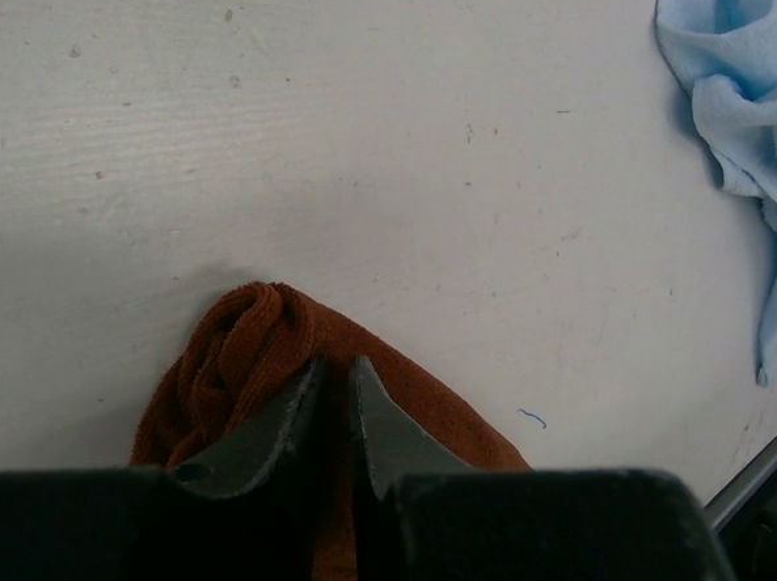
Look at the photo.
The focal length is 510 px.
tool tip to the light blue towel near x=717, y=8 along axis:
9 in
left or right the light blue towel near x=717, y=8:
right
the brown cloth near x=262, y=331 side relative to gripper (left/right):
left
